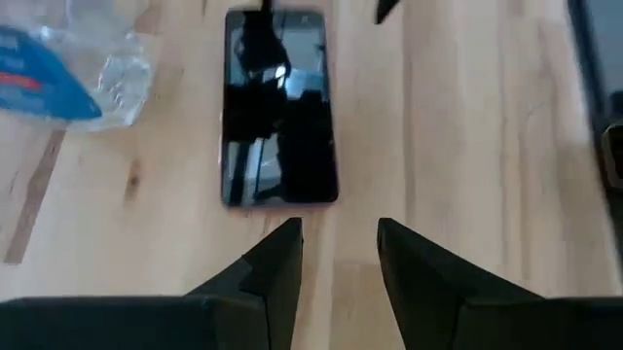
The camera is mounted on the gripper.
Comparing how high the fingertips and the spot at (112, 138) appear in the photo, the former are lower.
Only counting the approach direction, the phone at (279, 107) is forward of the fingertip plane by 0.121 meters.
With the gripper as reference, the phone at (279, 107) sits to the left.
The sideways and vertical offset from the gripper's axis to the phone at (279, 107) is 0.034 meters to the left and 0.027 meters up.
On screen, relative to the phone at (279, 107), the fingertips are lower.
